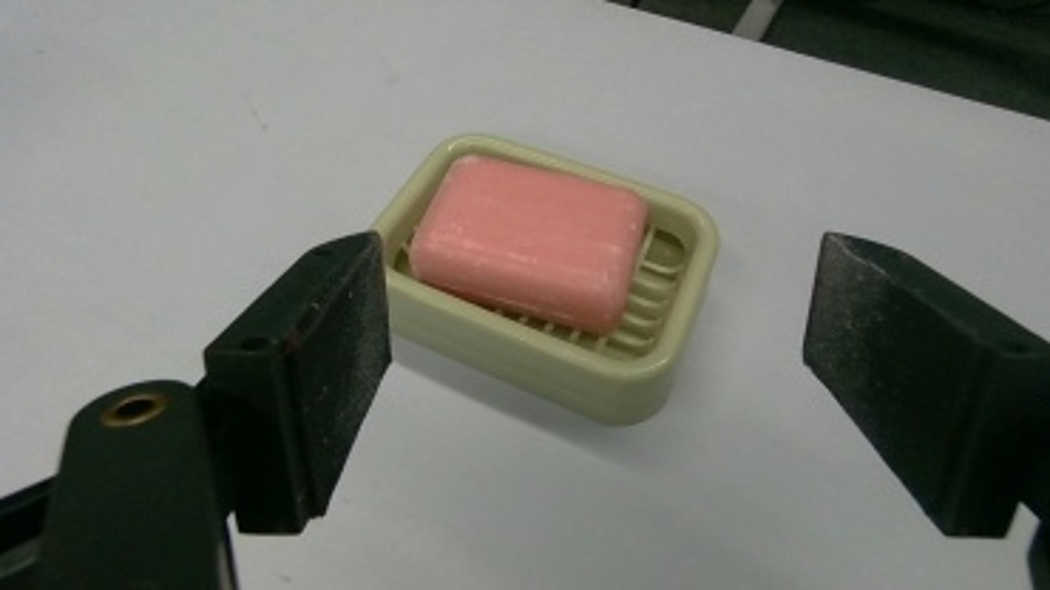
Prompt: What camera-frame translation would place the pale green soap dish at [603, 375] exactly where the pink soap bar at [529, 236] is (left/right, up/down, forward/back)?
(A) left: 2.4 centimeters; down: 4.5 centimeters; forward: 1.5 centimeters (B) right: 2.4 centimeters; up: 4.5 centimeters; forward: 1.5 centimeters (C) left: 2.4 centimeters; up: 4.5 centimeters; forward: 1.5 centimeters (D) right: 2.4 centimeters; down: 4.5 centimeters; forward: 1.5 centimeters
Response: (C)

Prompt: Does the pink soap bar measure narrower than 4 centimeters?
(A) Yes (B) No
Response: (B)

